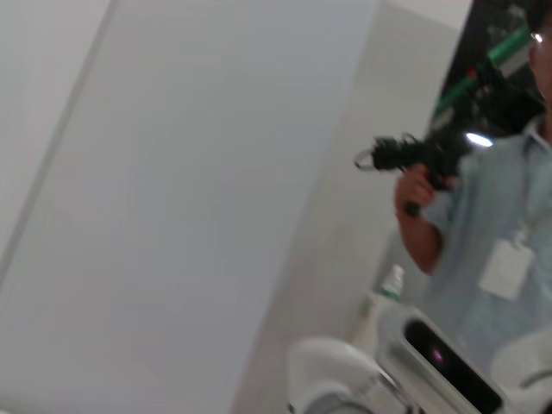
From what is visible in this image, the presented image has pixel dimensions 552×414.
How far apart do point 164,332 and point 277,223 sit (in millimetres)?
237

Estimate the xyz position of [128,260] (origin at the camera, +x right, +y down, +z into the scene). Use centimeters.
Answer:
(-21.1, 7.6, 78.3)

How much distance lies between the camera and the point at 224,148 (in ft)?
2.685

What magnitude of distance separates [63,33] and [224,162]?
0.927ft

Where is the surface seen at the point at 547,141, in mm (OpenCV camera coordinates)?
(527, -130, 1009)

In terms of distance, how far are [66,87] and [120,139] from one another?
0.101 meters

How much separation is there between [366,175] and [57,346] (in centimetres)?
128.8

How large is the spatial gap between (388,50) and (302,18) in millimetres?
1124

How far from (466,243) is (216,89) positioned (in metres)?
0.582

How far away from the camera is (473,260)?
101.1cm

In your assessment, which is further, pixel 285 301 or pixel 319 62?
pixel 285 301

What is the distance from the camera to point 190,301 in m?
0.796

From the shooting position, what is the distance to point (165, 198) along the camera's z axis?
2.616ft

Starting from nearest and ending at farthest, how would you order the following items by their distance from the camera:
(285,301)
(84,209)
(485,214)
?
(84,209)
(485,214)
(285,301)

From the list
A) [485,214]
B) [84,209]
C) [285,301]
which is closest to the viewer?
[84,209]

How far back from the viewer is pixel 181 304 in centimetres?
79.3

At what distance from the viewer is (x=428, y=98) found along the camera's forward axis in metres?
1.888

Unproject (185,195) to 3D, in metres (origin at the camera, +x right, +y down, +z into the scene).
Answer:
(-0.130, -0.023, 0.803)

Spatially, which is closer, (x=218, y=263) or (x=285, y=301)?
(x=218, y=263)

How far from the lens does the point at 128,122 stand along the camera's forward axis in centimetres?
79.3

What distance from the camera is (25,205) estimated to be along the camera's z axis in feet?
2.473

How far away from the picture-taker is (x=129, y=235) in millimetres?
785
